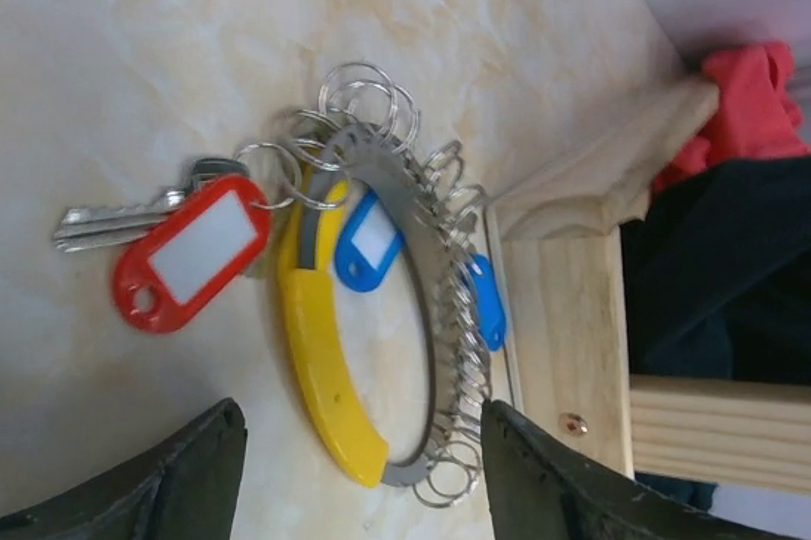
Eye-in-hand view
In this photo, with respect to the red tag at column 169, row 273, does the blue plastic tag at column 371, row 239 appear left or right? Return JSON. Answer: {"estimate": "right"}
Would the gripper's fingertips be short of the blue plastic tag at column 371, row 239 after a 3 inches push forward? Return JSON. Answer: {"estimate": false}
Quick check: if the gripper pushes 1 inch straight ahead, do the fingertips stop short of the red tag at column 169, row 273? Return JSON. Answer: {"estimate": false}
